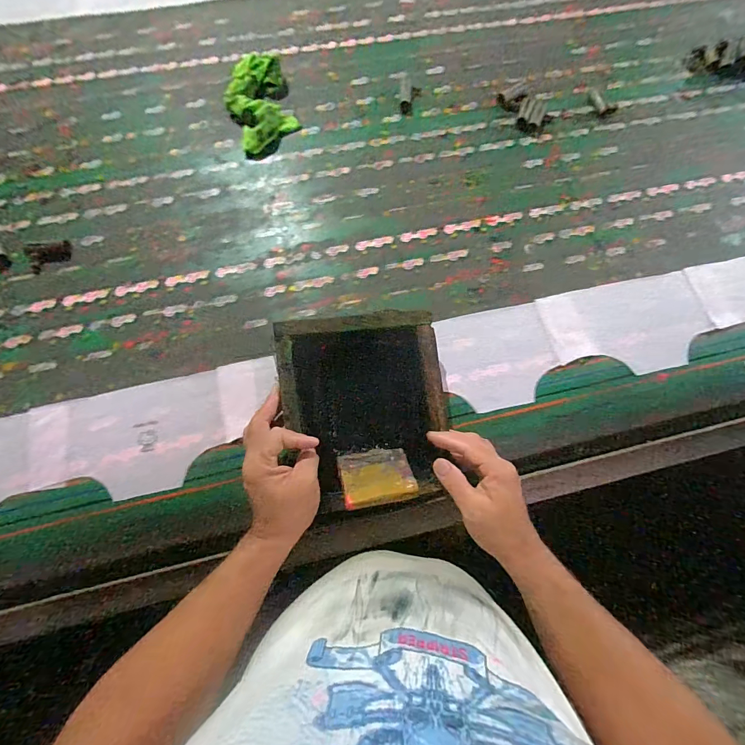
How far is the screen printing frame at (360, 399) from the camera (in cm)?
48.0
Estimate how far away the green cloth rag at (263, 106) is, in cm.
66.6
